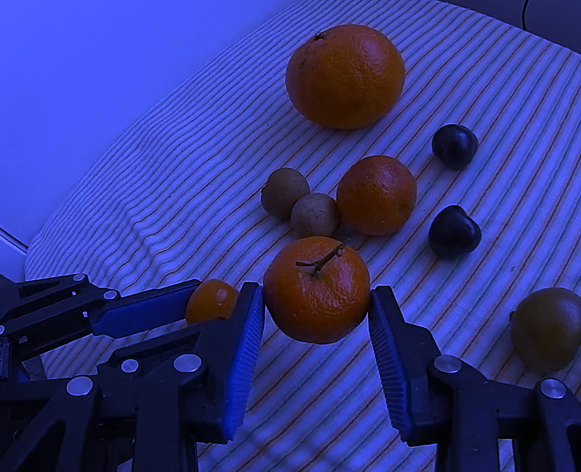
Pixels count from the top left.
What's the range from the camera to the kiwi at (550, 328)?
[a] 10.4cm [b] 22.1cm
a
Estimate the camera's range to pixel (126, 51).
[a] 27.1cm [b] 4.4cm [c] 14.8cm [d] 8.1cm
a
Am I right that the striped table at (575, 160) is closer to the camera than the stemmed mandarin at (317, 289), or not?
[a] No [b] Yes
a
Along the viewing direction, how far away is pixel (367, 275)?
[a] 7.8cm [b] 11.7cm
b
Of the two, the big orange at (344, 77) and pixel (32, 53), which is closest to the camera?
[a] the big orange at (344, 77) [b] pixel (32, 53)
a
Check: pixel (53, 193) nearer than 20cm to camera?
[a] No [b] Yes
a
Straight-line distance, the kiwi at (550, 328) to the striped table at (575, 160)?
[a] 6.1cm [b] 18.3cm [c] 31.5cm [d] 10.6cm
d
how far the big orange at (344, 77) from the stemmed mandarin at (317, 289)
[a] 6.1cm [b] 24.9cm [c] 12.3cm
c
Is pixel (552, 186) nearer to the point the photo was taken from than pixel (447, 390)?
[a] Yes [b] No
b
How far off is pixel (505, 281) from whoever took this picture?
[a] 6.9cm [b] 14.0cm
b
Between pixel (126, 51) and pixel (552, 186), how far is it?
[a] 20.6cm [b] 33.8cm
b
